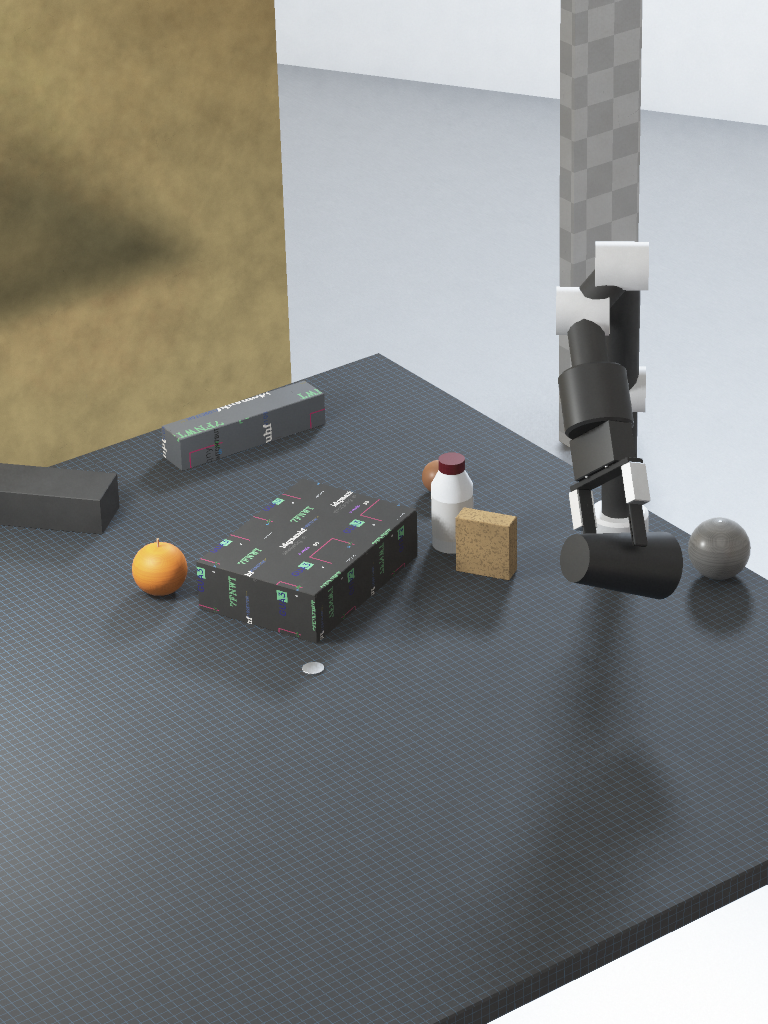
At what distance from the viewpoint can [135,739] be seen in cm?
310.3

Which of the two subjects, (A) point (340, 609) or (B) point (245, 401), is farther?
(B) point (245, 401)

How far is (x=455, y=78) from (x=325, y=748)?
13.013 feet

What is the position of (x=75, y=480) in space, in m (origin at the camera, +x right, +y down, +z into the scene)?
(-0.359, -0.037, 3.500)

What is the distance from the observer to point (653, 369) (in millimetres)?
5570

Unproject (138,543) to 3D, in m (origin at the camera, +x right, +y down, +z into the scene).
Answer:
(-0.282, 0.036, 3.460)

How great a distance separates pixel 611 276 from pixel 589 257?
1988 millimetres

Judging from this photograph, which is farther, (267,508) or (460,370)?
(460,370)

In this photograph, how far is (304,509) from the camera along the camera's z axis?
3.394 m

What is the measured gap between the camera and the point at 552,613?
10.830 ft

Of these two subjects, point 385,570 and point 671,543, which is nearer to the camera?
point 671,543

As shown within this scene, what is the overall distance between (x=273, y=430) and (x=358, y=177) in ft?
9.203

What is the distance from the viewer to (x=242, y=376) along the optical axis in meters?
4.053

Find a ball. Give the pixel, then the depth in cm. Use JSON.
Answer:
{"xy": [719, 548], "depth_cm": 331.2}

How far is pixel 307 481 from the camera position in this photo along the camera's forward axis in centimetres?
345.1

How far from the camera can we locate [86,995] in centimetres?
273.6

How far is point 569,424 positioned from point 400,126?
11.761 ft

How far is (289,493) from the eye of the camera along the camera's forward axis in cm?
342.7
